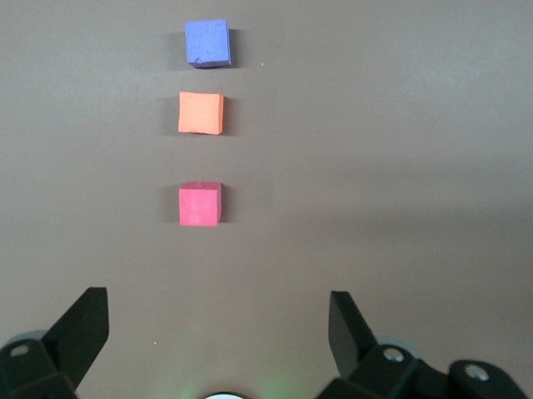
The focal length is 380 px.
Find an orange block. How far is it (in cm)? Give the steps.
Position in the image: (199, 108)
Edges: (180, 112), (222, 114)
Size in the image = √((222 − 180)² + (114 − 112)²) = 42 px
Real size ≈ 6.3 cm
Distance from the camera = focal length × real size ÷ size in the image = 380 × 6.3 ÷ 42 = 57.0 cm
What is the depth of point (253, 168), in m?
0.631
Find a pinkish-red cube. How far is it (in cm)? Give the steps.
Position in the image: (199, 197)
Edges: (180, 203), (220, 203)
Size in the image = 220 − 180 = 40 px
Real size ≈ 6.3 cm
Distance from the camera = focal length × real size ÷ size in the image = 380 × 6.3 ÷ 40 = 59.9 cm
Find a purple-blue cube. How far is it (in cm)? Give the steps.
Position in the image: (208, 49)
Edges: (206, 20), (209, 66)
Size in the image = √((209 − 206)² + (66 − 20)²) = 46 px
Real size ≈ 6.4 cm
Distance from the camera = focal length × real size ÷ size in the image = 380 × 6.4 ÷ 46 = 52.9 cm
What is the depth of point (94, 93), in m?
0.622
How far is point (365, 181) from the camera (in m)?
0.627
